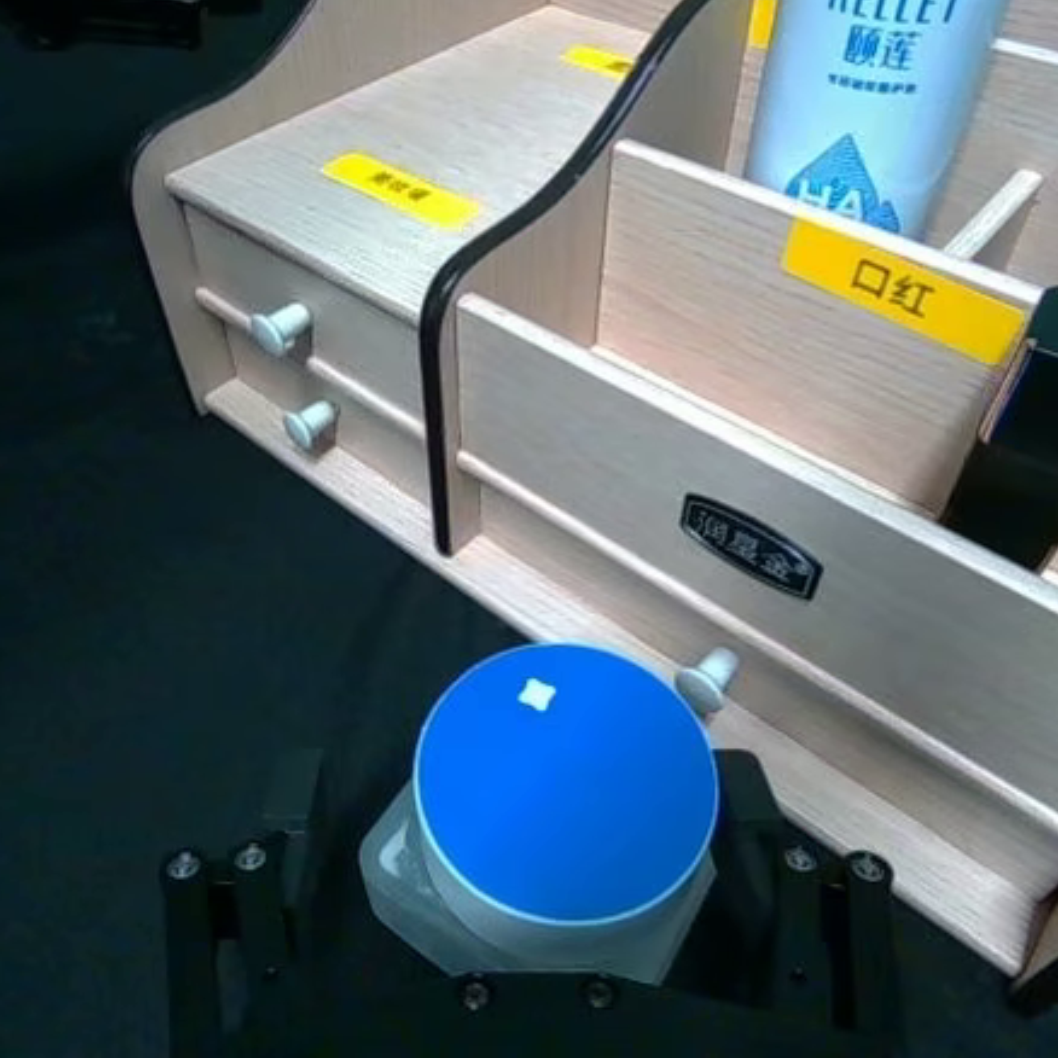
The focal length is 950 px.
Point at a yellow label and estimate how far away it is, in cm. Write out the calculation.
Position in the image: (882, 283)
Edge pixels: (888, 320), (913, 265)
Size in pixels = sqrt((913 - 888)^2 + (320 - 265)^2) = 60 px
Actual size ≈ 1.3 cm
Distance = focal length * actual size / size in pixels = 950 * 1.3 / 60 = 20.6 cm
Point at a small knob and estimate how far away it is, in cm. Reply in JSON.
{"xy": [276, 332], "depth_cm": 25.1}
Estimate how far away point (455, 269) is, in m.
0.207
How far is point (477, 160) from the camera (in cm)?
26.6
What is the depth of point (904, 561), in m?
0.161
